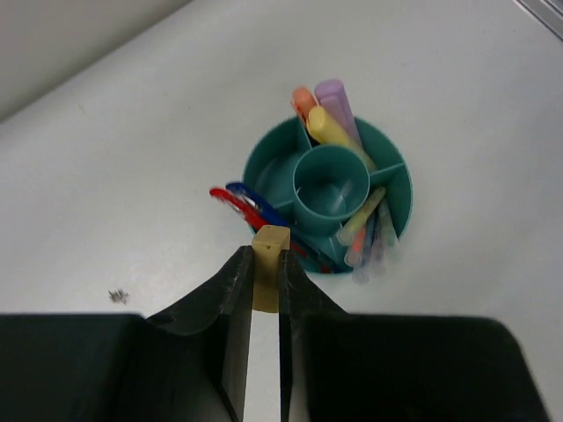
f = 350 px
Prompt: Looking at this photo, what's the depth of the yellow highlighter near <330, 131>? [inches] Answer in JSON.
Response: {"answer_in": 10.9}

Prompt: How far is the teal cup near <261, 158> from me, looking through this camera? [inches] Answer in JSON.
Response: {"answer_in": 13.0}

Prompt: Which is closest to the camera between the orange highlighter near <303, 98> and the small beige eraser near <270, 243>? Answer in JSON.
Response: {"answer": "small beige eraser"}

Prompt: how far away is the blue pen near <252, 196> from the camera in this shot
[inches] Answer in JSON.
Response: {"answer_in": 11.4}

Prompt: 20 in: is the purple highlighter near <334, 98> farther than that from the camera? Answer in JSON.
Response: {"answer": false}

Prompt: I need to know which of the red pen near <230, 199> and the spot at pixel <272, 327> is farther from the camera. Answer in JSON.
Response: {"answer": "spot at pixel <272, 327>"}

